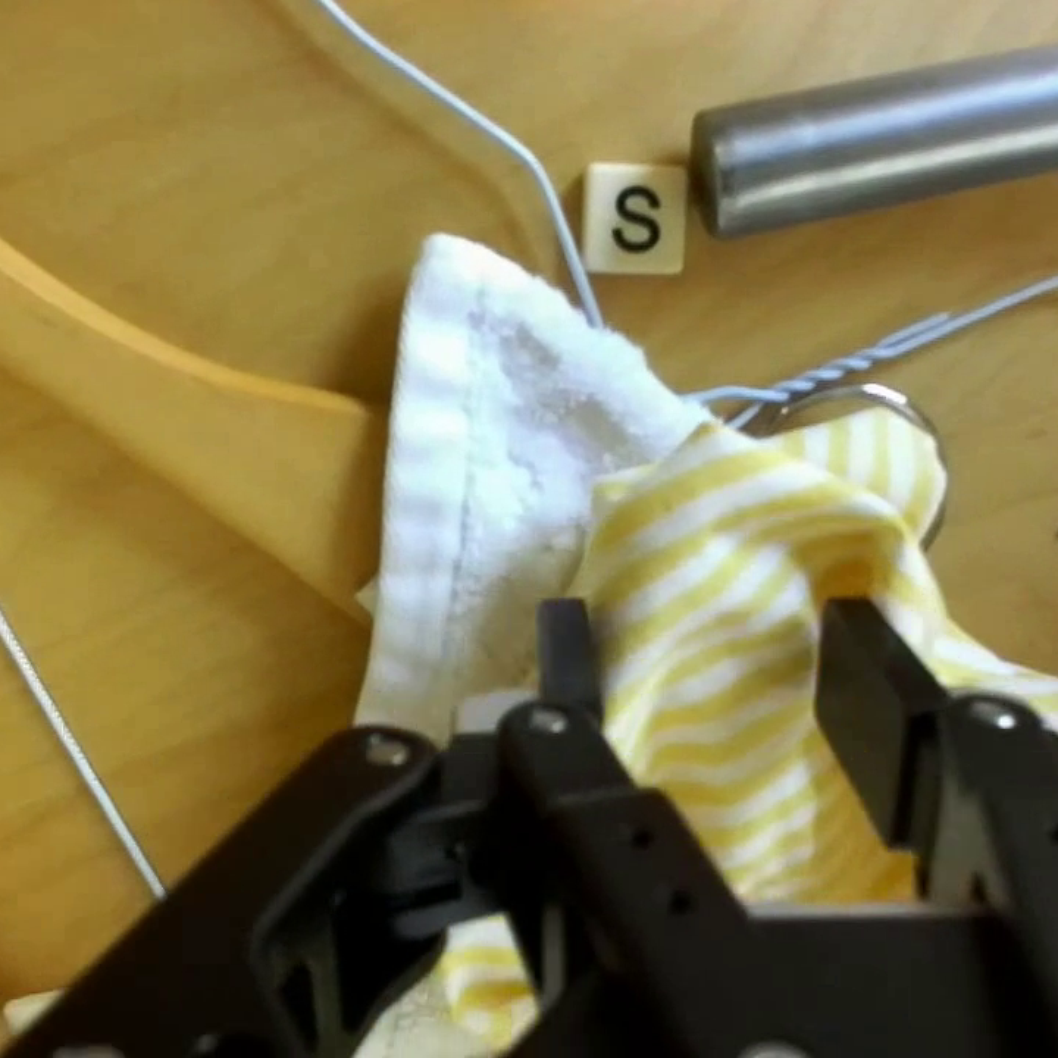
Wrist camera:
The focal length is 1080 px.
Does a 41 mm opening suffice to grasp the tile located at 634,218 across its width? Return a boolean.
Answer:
True
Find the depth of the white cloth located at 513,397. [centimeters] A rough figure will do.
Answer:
Roughly 19 cm from the viewpoint.
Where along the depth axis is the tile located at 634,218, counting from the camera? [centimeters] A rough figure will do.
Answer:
20 cm from the camera.
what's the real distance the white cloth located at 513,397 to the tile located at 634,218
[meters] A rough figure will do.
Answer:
About 0.04 m.
